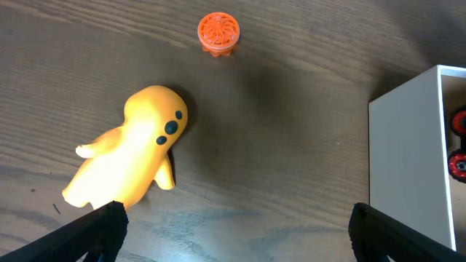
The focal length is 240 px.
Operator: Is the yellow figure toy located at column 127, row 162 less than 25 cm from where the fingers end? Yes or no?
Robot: Yes
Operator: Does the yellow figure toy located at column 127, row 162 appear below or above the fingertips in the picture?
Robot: Above
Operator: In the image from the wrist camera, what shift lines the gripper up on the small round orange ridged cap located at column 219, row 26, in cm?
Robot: Left 1.9 cm, up 6.0 cm
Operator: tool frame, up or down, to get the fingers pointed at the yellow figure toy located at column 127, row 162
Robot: Down
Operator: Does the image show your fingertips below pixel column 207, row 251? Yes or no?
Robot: No
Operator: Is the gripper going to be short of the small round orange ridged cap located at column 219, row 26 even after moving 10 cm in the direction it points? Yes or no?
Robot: Yes
